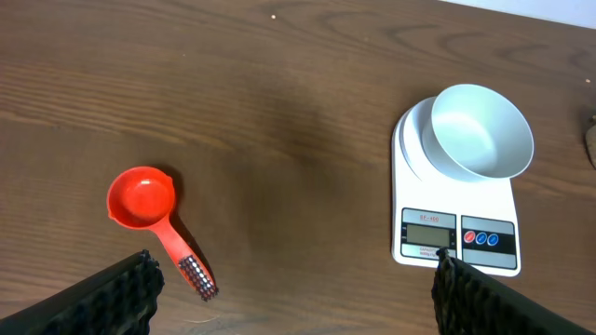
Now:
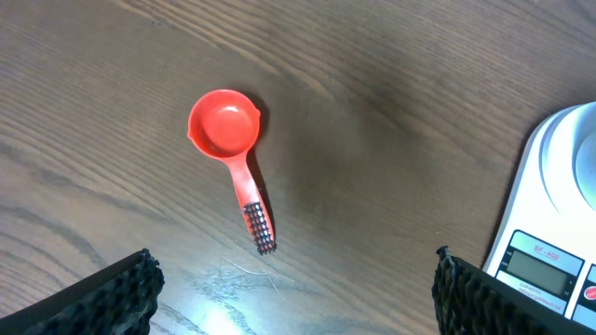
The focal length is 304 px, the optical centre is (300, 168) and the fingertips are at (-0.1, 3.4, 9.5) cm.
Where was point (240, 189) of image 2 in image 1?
[171, 249]
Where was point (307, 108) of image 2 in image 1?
[214, 163]
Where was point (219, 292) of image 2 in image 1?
out of view
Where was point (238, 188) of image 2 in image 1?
[169, 249]
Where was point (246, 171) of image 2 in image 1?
[172, 231]
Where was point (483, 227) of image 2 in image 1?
[382, 215]
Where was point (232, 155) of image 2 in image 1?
[156, 221]
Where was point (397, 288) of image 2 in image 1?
[332, 288]
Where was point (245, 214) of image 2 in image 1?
[181, 269]
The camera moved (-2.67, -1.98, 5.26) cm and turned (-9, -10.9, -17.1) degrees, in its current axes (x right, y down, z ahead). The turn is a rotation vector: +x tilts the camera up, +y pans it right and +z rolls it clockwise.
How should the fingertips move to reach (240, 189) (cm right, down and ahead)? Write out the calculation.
Match in image 1: (171, 249)
Lens distortion: small
Without the rotation = (171, 249) rotated by (9, 10.9, 17.1) degrees = (226, 167)
Parallax in y = 167 − 189 = -22 px
Pixels from centre = 167 − 168 = -1 px
Depth = (focal length × move down − pixels from centre × move ahead) ÷ parallax = (304 × (-1.98) − (-1) × 5.26) ÷ (-22) = (-601.92 − (-5.26)) ÷ (-22) = -596.66 ÷ (-22) = 27.1 cm
Right of the camera = (x − centre x) × depth ÷ focal length = (240 − 300) × 27.1 ÷ 304 = -5.3 cm
Down from the camera = (y − centre y) × depth ÷ focal length = (189 − 168) × 27.1 ÷ 304 = 1.9 cm
Offset = (right, down, depth) − fingertips = (-5.3, 1.9, 27.1) − (-0.1, 3.4, 9.5) = (-5.2, -1.5, 17.6) cm
Between the fingers? no
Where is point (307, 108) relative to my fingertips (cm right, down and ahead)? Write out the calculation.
Match in image 1: (214, 163)
Lens distortion: small
Without the rotation = (214, 163) rotated by (9, 10.9, 17.1) degrees = (284, 100)
Parallax in x = 284 − 307 = -23 px
Pixels from centre = 284 − 300 = -16 px
Depth = (focal length × move right − pixels from centre × move ahead) ÷ parallax = (304 × (-2.67) − (-16) × 5.26) ÷ (-23) = (-811.68 − (-84.16)) ÷ (-23) = -727.52 ÷ (-23) = 31.6 cm
Right of the camera = (x − centre x) × depth ÷ focal length = (307 − 300) × 31.6 ÷ 304 = 0.7 cm
Down from the camera = (y − centre y) × depth ÷ focal length = (108 − 168) × 31.6 ÷ 304 = -6.2 cm
Offset = (right, down, depth) − fingertips = (0.7, -6.2, 31.6) − (-0.1, 3.4, 9.5) = (0.8, -9.6, 22.1) cm
Between the fingers? no
